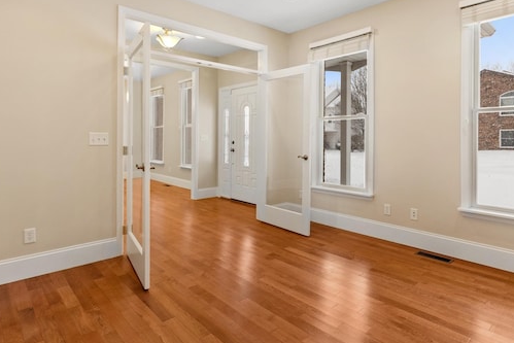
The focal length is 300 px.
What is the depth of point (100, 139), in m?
3.027
